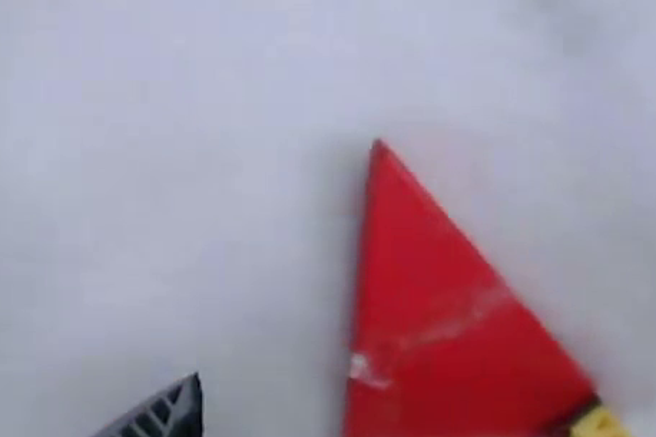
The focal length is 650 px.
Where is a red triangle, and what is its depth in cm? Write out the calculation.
Pixel: (463, 393)
Edge pixels: (352, 370), (591, 394)
Size in pixels = √((591 − 352)² + (394 − 370)²) = 240 px
Physical size ≈ 4.0 cm
Depth = focal length × physical size / size in pixels = 650 × 4.0 / 240 = 10.8 cm
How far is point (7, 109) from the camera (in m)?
0.11
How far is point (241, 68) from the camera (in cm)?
10.2
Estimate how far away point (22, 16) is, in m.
0.10
